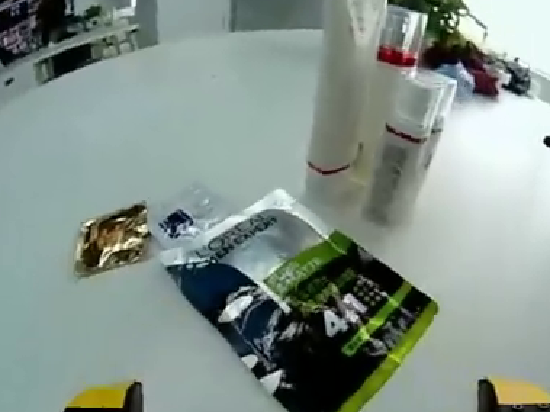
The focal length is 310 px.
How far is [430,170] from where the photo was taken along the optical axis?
1.053 feet

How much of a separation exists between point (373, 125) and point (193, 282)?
0.188 meters

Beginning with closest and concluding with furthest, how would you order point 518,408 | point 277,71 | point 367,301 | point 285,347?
point 518,408 → point 285,347 → point 367,301 → point 277,71

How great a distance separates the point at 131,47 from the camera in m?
2.480

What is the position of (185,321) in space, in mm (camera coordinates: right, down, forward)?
(-56, 68, 171)

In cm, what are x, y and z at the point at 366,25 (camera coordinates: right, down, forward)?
(5.6, -12.2, 17.1)

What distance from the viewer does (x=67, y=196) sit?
0.866ft

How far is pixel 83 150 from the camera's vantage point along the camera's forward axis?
335 millimetres

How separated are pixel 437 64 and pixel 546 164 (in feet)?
1.774

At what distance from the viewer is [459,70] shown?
1.943ft

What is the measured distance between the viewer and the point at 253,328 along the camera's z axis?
0.550ft

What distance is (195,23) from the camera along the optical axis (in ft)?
7.637

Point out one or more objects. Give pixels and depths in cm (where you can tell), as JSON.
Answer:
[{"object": "flat foil pouch", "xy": [304, 308], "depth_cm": 17.8}, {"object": "tall white tube", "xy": [338, 79], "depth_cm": 18.9}, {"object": "round white table", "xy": [25, 158]}, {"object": "small clear-capped bottle", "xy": [402, 144]}, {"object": "red-collared pump bottle", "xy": [391, 71], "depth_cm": 21.0}]

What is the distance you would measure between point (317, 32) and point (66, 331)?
133.1 cm

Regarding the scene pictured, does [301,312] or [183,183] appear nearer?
[301,312]

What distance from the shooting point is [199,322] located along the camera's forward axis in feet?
0.561

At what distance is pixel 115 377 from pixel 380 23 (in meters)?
0.283

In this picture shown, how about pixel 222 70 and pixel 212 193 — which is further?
pixel 222 70
